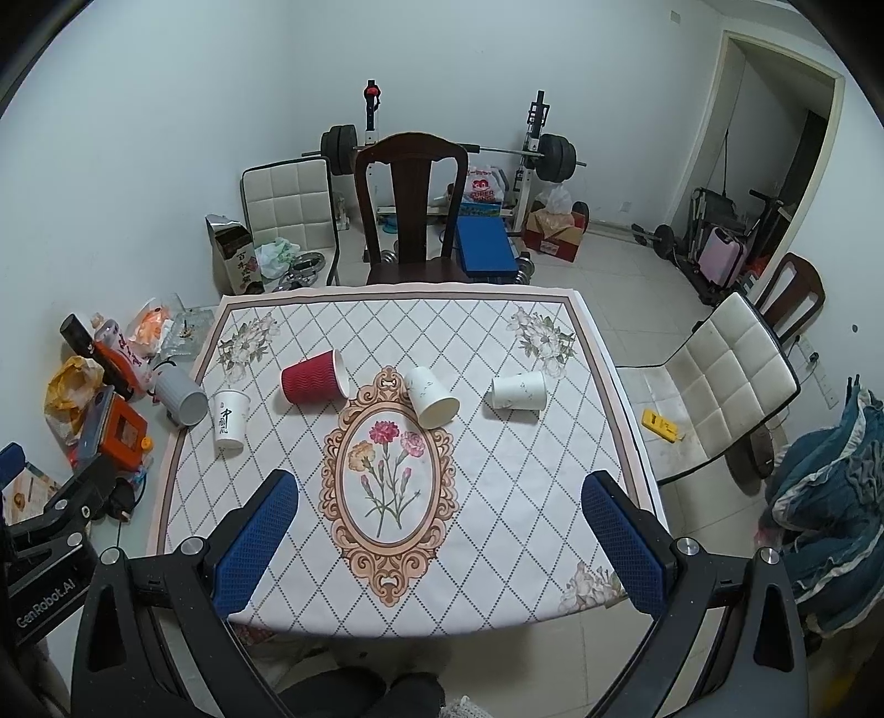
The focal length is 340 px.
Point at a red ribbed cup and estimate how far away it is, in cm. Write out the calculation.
Location: (314, 377)
Endpoints: (306, 359), (321, 404)
Apparent size = sqrt((321 - 306)^2 + (404 - 359)^2) = 47 px
Real size: about 8.0 cm
Distance from the camera = focal length * real size / apparent size = 340 * 8.0 / 47 = 57.9 cm
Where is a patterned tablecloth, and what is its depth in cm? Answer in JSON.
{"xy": [498, 497], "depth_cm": 50.0}
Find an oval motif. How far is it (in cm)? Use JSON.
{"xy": [387, 479], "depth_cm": 51.0}
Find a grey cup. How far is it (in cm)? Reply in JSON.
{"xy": [180, 395], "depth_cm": 48.3}
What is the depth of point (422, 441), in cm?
55.1
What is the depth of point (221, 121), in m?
0.830
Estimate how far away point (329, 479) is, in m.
0.502
